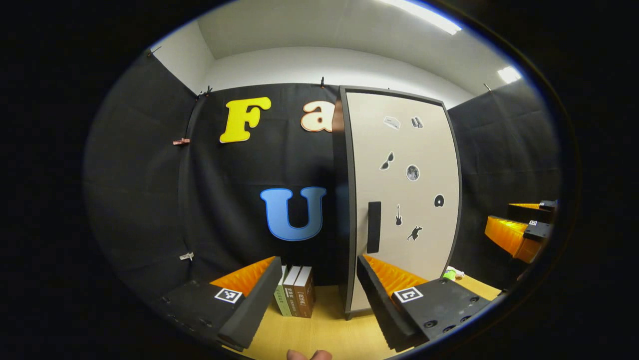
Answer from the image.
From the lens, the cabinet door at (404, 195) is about 358 millimetres away.
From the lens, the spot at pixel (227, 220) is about 696 millimetres away.
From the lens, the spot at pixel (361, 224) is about 367 millimetres away.
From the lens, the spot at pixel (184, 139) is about 593 millimetres away.
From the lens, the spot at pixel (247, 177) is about 739 millimetres away.
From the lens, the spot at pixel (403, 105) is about 365 millimetres away.
